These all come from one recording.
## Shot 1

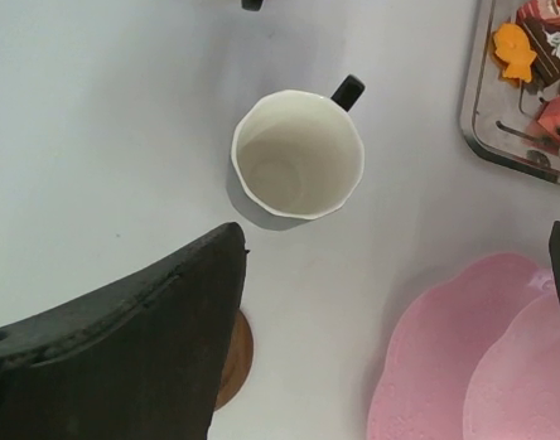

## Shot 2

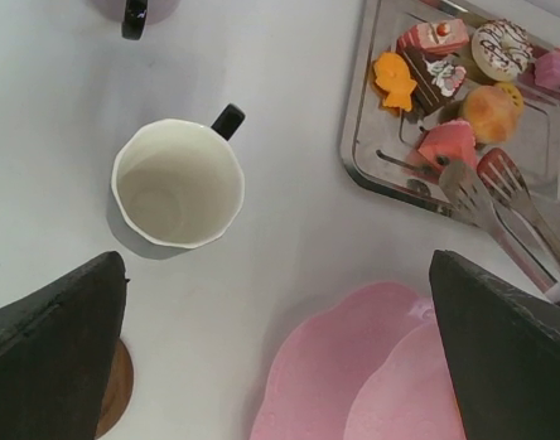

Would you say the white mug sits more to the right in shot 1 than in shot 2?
yes
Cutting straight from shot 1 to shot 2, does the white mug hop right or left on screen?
left
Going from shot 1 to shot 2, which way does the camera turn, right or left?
right
